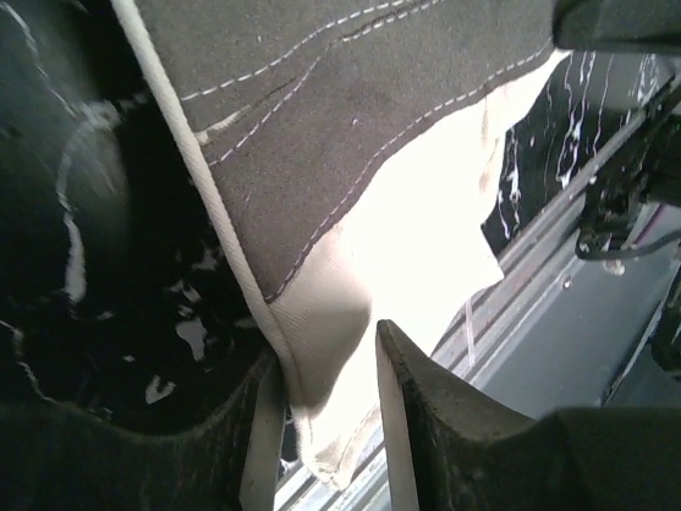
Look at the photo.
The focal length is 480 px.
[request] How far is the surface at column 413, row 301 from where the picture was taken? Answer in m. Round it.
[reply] Depth: 0.18 meters.
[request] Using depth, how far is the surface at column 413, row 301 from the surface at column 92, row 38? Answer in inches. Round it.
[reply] It's about 5 inches.
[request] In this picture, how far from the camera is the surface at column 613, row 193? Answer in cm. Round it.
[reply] Approximately 33 centimeters.
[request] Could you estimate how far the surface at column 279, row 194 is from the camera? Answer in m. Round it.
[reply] The depth is 0.12 meters.
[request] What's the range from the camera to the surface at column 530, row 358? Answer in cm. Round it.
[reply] Close to 36 centimeters.
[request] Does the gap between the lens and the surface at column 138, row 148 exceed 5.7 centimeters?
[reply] Yep.
